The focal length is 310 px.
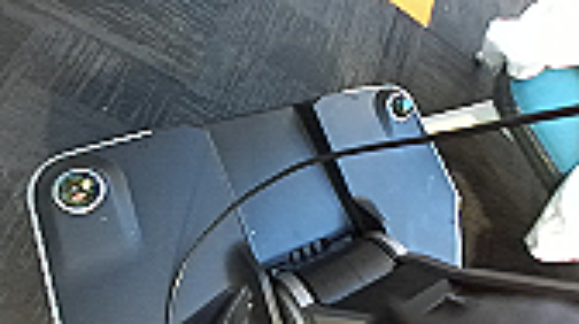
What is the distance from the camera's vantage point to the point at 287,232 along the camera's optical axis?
0.461m

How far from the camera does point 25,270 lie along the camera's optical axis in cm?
55.1

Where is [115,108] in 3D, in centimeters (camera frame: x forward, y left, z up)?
(64.9, 35.8, 13.1)

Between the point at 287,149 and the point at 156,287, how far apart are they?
0.885 ft

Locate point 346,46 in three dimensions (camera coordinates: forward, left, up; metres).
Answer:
(0.920, -0.182, 0.370)

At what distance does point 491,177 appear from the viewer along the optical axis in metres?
1.101

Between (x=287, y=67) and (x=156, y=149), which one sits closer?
(x=156, y=149)

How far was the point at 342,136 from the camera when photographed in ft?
1.682

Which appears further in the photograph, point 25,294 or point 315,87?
point 315,87

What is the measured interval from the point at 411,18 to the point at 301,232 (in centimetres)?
93.8

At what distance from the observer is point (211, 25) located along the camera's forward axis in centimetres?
75.9

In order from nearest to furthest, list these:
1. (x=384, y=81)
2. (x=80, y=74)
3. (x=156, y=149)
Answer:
(x=156, y=149)
(x=80, y=74)
(x=384, y=81)

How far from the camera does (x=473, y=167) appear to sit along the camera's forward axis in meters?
1.073

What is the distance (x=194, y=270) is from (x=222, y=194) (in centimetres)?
10.5

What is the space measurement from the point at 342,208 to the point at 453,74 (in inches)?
34.74

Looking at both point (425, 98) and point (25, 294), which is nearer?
point (25, 294)

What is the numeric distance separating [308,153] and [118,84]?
0.450 meters

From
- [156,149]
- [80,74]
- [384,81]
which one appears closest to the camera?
[156,149]

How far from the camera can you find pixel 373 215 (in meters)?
0.487

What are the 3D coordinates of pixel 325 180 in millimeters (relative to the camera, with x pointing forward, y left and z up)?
(502, -65, -17)

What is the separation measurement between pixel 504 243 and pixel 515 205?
0.518 feet

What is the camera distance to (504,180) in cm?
113.0

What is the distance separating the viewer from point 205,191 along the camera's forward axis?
1.390ft
